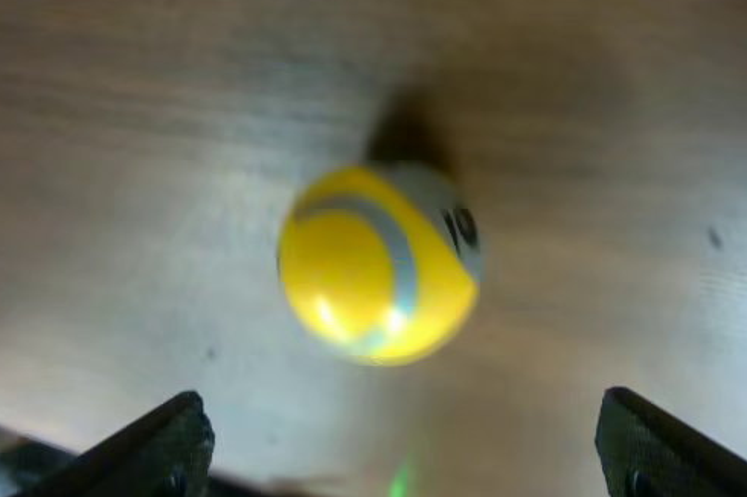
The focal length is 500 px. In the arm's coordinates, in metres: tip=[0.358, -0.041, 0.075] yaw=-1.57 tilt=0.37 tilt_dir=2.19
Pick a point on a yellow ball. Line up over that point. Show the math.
Yellow ball: at (378, 241)
Where the gripper would land: (451, 285)
Error right in the image ≈ -0.018 m
Error up in the image ≈ 0.011 m
Image right, in the arm's axes = (cos(yaw), sin(yaw)) = (cos(-1.57), sin(-1.57)) = (0.001, -1.000)
Image up, in the arm's axes = (-sin(yaw), cos(yaw)) = (1.000, 0.001)
Move = error right × image right + error up × image up = -0.018 × (0.001, -1.000) + 0.011 × (1.000, 0.001) = (0.011, 0.018) m
Goal = tip + move = (0.358, -0.041) + (0.011, 0.018) = (0.369, -0.023) m
Length of the move = √(0.011² + 0.018²) = 0.021 m
Lined up before moving (within 0.02 m)? 0.021 ≥ 0.02, so no
